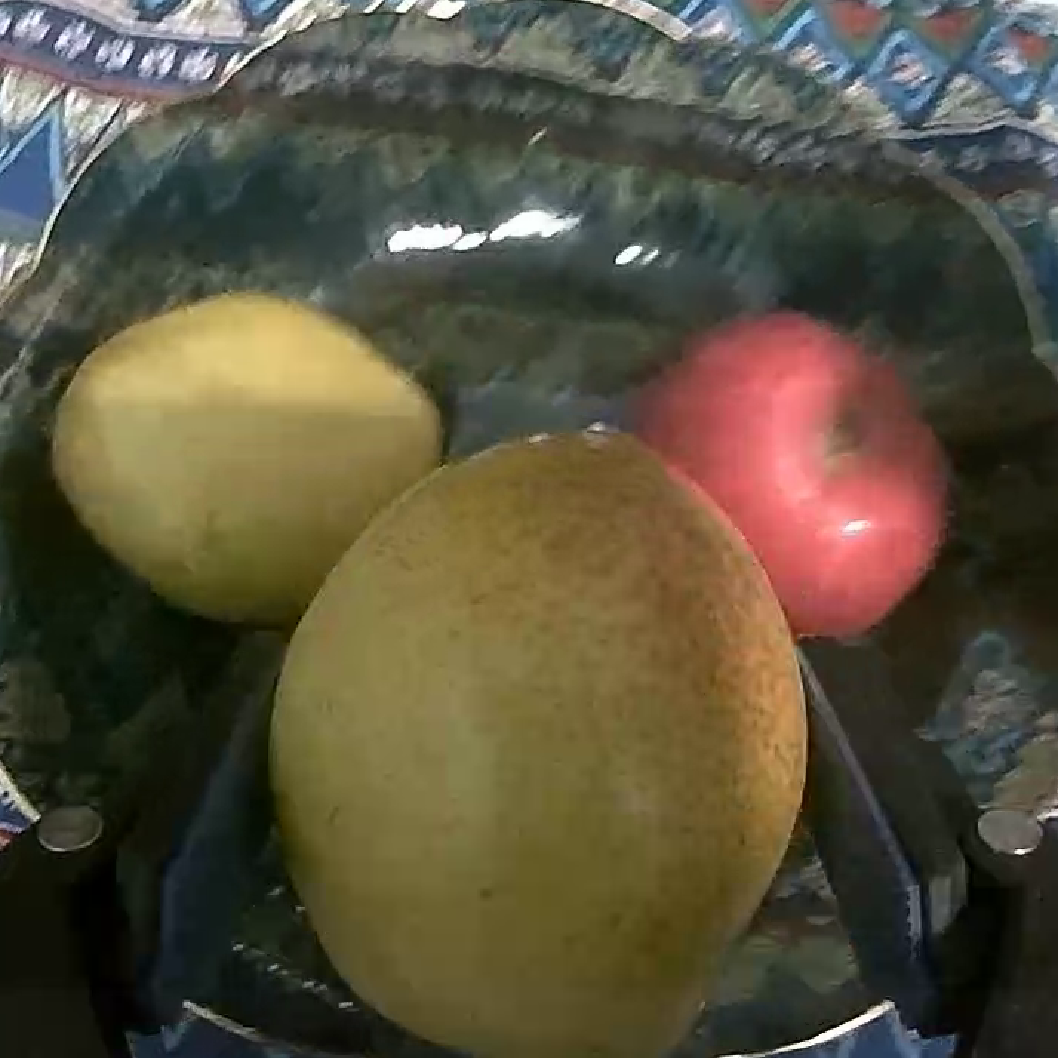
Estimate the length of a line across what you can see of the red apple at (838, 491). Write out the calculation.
True size ≈ 6.5 cm
Opposite edges: (711, 331), (913, 585)
Apparent size = sqrt((913 - 711)^2 + (585 - 331)^2) = 325 px
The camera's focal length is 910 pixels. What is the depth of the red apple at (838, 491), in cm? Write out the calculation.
Distance = focal length * true size / apparent size = 910 * 6.5 / 325 = 18.2 cm
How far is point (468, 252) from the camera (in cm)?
22.6
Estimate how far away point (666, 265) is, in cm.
23.0
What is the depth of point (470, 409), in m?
0.219
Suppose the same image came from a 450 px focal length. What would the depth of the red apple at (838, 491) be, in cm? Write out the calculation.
Distance = focal length * true size / apparent size = 450 * 6.5 / 325 = 9.0 cm
